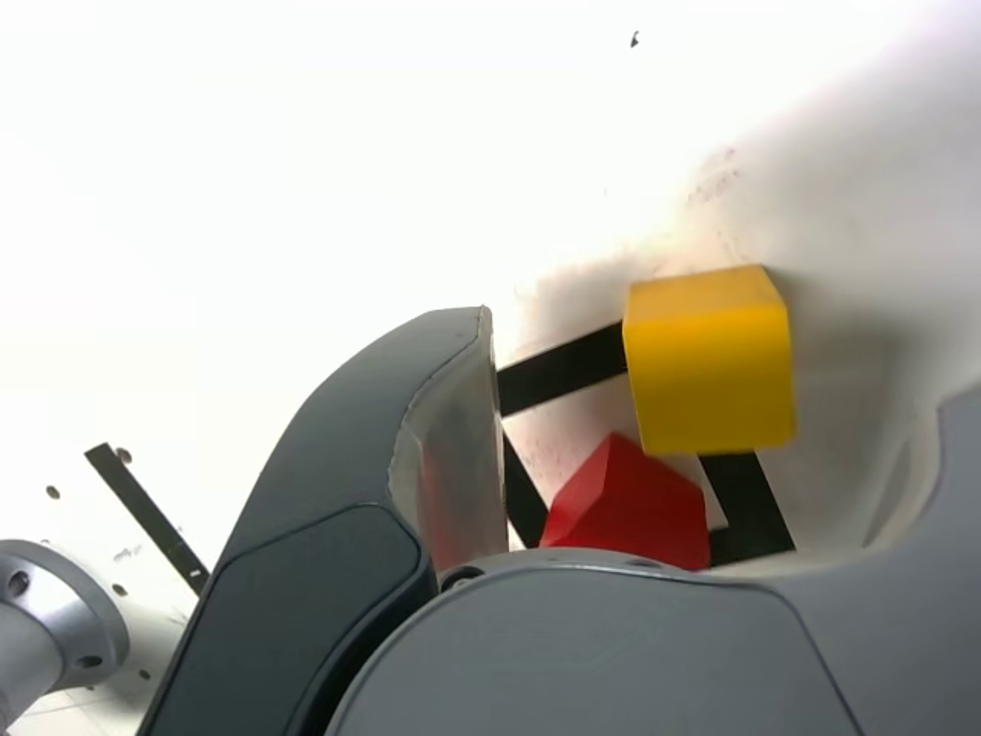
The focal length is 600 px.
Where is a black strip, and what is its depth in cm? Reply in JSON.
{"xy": [593, 359], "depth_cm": 20.7}
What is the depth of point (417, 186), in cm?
19.8
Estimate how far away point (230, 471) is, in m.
0.273
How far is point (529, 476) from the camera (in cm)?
23.3
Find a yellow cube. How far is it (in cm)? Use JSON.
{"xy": [707, 336], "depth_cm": 15.4}
